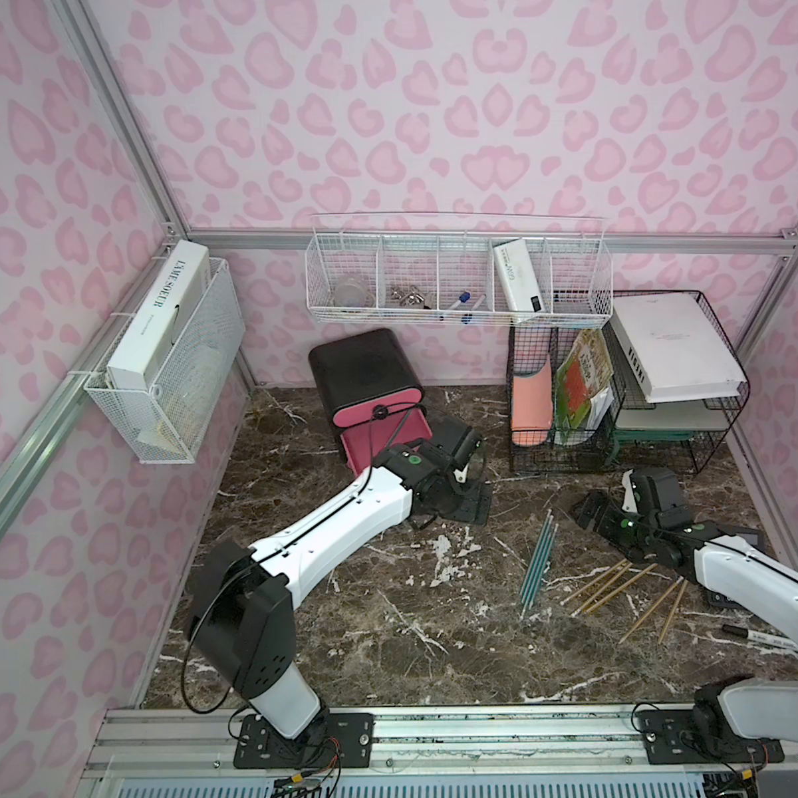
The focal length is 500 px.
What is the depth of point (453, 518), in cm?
75.5
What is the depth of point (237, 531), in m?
0.98
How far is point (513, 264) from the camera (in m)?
0.93
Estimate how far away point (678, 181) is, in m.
0.91
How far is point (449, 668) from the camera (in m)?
0.82
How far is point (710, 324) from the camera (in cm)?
99.7
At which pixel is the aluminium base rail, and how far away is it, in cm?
(203, 743), 76.3 cm
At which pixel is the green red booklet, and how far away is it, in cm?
(586, 380), 103.4 cm
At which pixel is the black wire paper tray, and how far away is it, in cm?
(705, 421), 92.3 cm
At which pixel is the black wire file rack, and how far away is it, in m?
(566, 394), 1.110 m
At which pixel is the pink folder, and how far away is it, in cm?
(532, 397), 119.6 cm
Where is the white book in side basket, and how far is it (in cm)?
(152, 336), 69.4 cm
